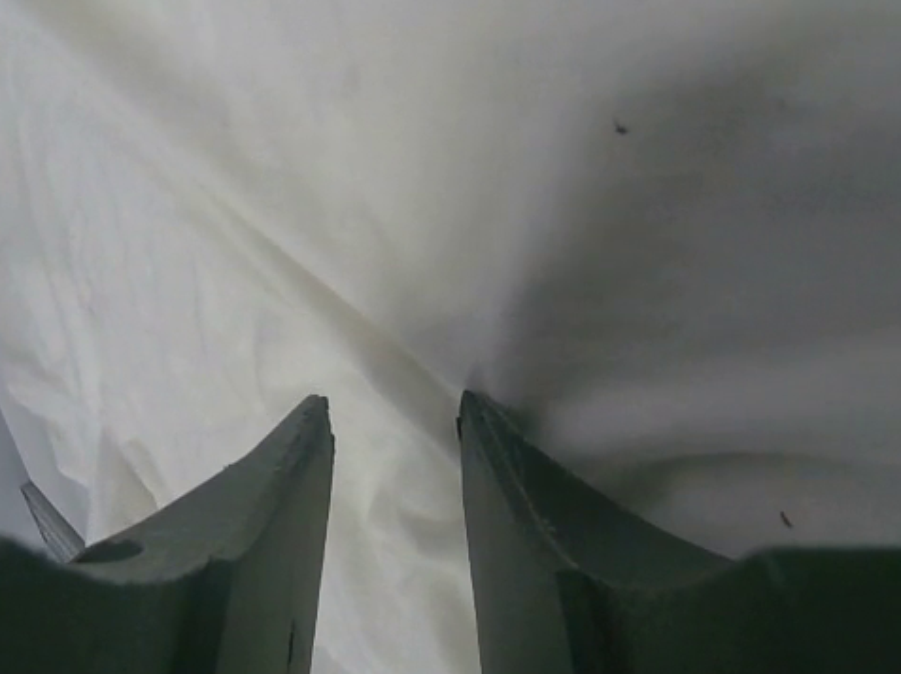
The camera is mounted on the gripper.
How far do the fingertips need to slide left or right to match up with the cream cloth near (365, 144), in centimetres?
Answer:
Looks like 0.6 centimetres to the left.
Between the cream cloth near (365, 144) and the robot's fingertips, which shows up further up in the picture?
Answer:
In the picture, the cream cloth near (365, 144) appears further up.
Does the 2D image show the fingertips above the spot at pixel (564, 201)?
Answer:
No.
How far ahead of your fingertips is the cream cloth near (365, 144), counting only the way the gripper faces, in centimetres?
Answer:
3.6 centimetres ahead.
